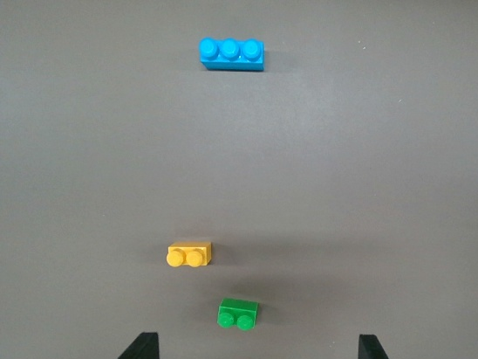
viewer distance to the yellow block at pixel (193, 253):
528 mm.
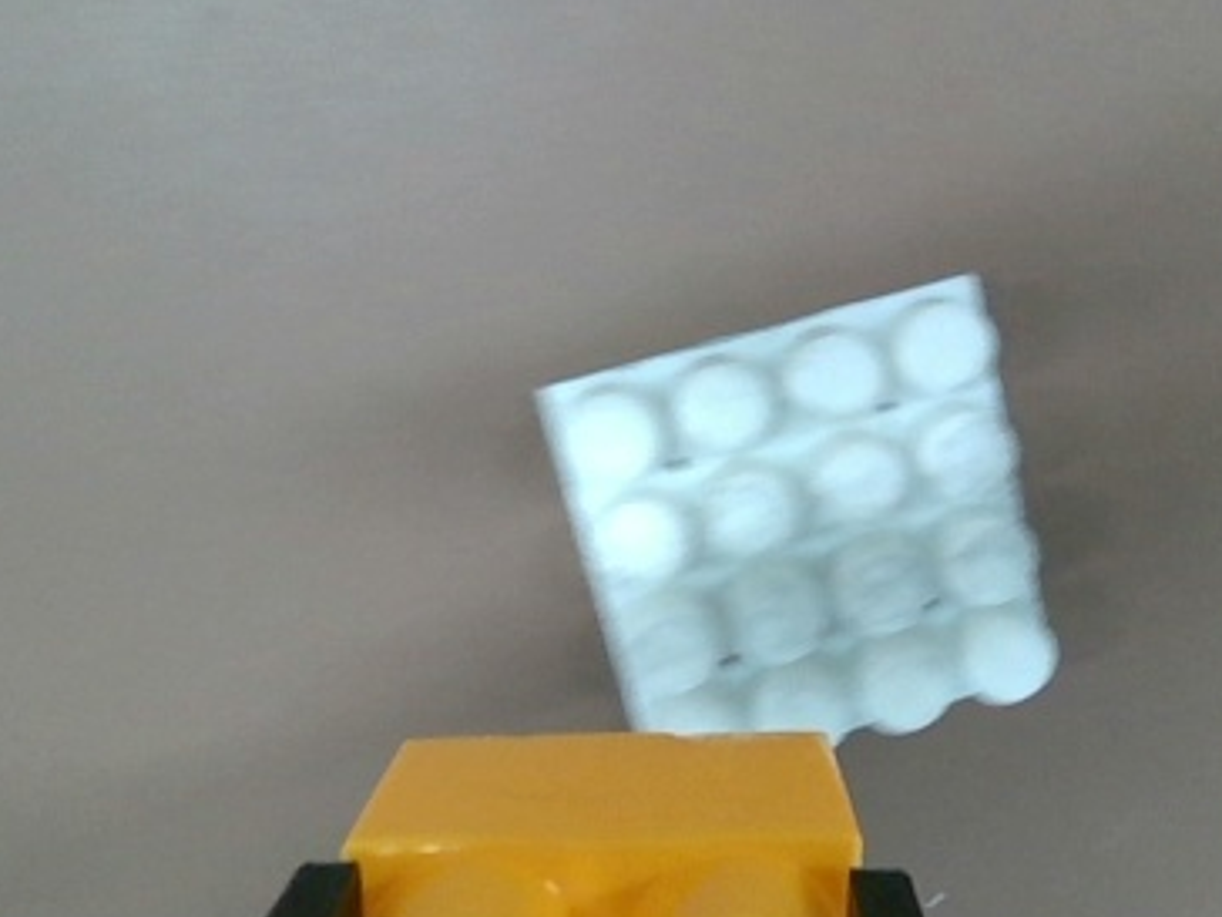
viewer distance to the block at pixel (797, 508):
369 mm.
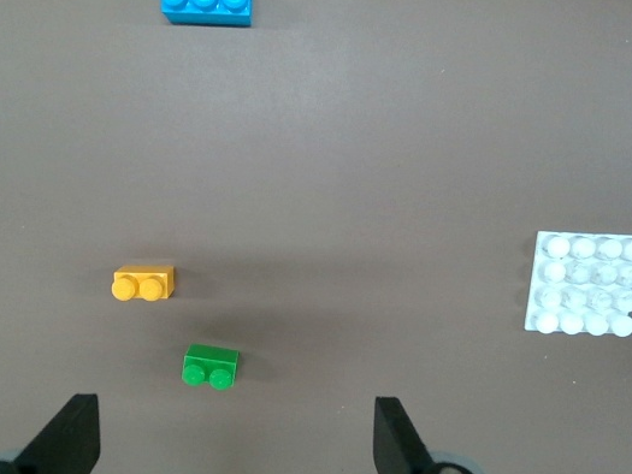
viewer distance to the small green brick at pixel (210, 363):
550 mm.
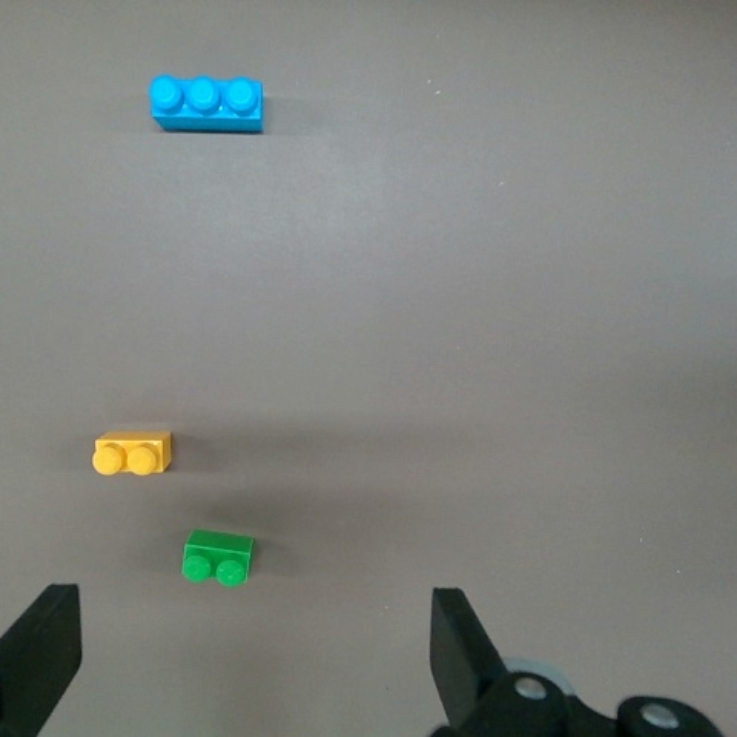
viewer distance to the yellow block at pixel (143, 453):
529 mm.
